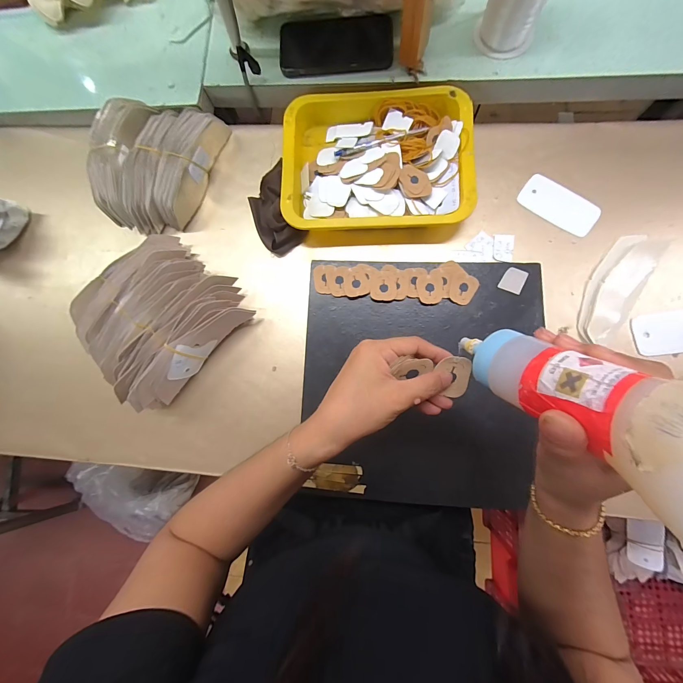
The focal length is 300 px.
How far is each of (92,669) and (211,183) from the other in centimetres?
52.1

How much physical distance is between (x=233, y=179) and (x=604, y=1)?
568mm

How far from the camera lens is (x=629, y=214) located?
0.404 metres

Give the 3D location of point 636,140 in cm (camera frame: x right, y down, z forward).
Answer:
(39.9, -27.2, 41.0)

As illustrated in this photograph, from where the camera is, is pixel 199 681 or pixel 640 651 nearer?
pixel 199 681

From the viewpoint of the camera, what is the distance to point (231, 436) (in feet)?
1.375

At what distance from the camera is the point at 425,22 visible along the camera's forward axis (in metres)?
0.375

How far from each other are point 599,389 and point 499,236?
335 mm

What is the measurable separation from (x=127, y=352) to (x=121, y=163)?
27.0cm

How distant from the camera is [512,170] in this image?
42.1 cm

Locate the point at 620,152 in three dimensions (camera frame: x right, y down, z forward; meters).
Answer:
(0.379, -0.256, 0.411)

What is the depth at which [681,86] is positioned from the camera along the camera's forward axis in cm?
40.4

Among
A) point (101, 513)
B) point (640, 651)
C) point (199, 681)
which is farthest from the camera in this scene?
point (101, 513)

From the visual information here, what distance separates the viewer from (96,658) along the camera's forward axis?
18.0 centimetres

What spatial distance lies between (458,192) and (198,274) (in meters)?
0.367

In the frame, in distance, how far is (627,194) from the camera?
1.334ft

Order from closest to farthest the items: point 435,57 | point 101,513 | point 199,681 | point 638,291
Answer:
point 199,681, point 638,291, point 435,57, point 101,513

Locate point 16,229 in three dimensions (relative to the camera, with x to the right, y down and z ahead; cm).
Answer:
(-50.5, -17.4, 47.0)

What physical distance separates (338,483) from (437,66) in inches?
22.81

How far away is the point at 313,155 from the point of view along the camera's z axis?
1.486 feet

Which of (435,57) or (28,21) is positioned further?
(28,21)

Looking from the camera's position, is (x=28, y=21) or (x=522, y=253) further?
(x=28, y=21)

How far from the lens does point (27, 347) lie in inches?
18.23
